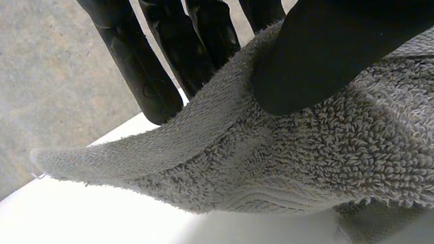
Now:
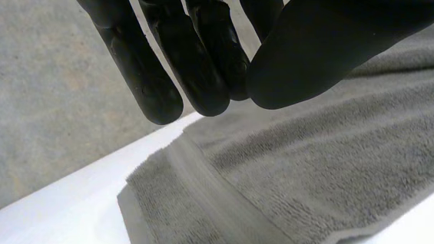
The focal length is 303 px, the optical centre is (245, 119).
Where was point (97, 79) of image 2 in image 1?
[80, 67]
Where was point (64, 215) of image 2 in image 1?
[65, 192]
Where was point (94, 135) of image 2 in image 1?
[85, 120]
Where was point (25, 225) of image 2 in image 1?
[32, 205]
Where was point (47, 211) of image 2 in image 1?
[49, 191]
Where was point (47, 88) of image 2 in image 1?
[34, 80]
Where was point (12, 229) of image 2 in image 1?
[21, 209]
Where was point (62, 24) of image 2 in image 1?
[39, 17]
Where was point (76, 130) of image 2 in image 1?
[67, 117]
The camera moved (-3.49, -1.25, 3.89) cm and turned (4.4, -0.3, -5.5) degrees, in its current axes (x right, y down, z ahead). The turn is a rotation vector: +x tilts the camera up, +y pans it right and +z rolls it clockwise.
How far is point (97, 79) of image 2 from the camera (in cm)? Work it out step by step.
In image 1: (80, 67)
Lens distortion: small
Without the rotation = (80, 67) rotated by (-4.4, 0.3, 5.5) degrees = (89, 76)
Disparity in x = 89 - 97 = -8 px, too small to triangulate
Estimated depth ≈ 55.1 cm
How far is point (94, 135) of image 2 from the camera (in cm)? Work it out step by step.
In image 1: (85, 120)
Lens distortion: small
Without the rotation = (85, 120) rotated by (-4.4, 0.3, 5.5) degrees = (86, 128)
Disparity in x = 86 - 94 = -8 px, too small to triangulate
Estimated depth ≈ 56.7 cm
